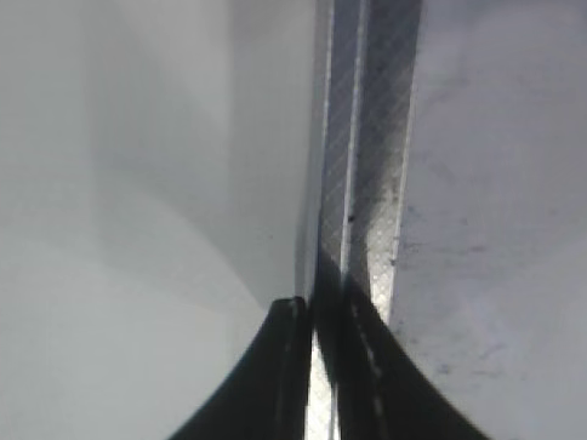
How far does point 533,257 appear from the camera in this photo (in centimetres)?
12.0

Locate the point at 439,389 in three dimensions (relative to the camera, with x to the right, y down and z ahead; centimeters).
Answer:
(3.2, 3.7, 13.4)

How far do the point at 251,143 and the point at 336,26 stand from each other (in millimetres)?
27

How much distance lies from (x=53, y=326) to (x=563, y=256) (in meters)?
0.105

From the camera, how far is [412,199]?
0.113 m

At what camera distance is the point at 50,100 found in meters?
0.107

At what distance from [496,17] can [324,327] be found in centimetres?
6.7

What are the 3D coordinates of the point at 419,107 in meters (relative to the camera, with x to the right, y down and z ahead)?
(0.023, -0.020, 0.105)

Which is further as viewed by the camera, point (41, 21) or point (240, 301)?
point (240, 301)

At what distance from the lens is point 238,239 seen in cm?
12.1

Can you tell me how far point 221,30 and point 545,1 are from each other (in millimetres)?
56

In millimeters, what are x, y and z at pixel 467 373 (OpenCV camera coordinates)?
(38, 34, 132)

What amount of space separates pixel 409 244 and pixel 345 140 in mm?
25

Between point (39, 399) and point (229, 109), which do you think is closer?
point (229, 109)

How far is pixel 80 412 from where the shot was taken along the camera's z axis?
0.138m

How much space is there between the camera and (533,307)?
125 millimetres

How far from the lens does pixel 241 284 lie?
126 millimetres

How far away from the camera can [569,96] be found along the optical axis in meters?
0.106

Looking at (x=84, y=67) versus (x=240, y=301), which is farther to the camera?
(x=240, y=301)

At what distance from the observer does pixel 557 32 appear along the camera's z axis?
101mm

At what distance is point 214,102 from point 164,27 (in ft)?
0.051
